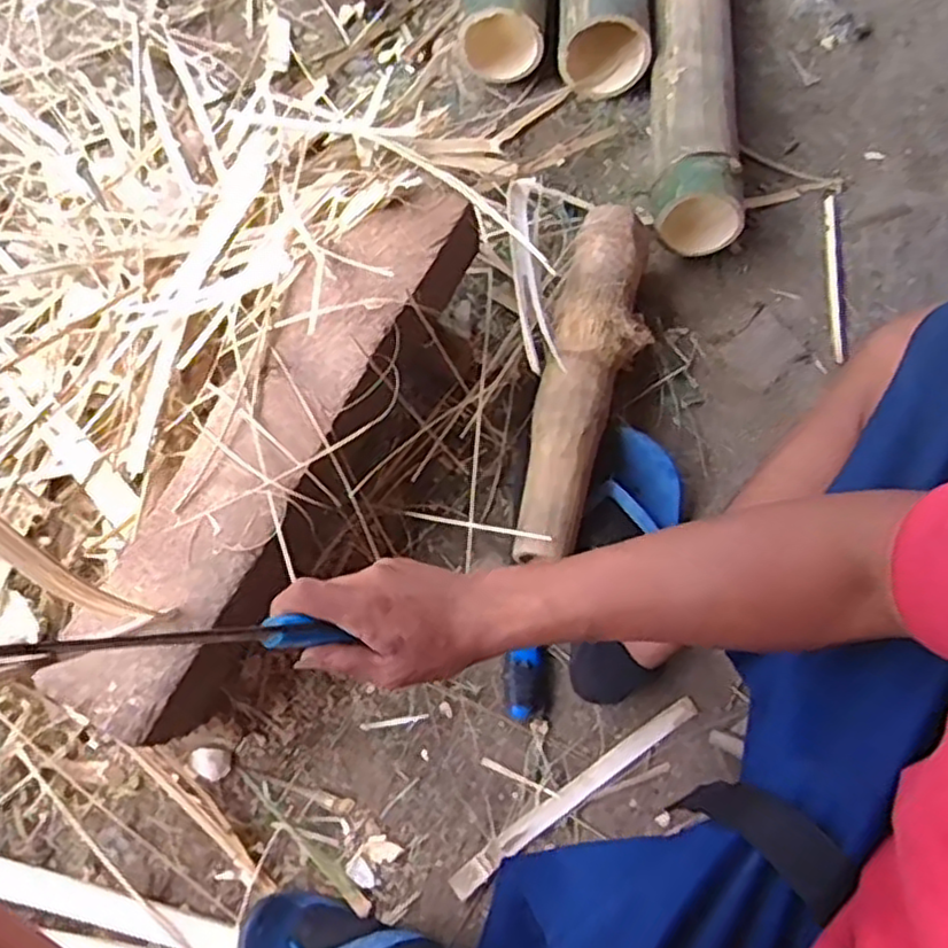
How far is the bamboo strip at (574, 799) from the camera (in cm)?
76.4
